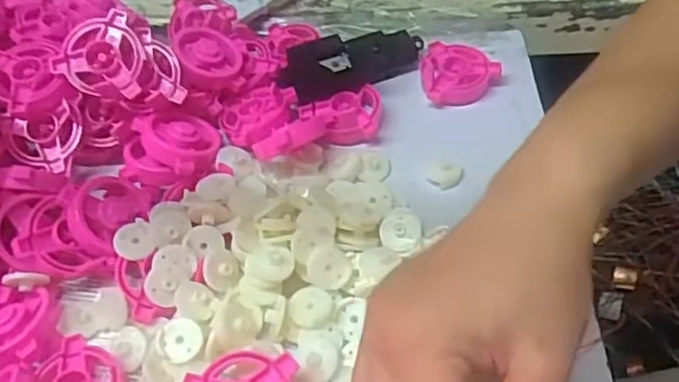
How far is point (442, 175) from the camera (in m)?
0.402
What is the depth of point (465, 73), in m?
0.444
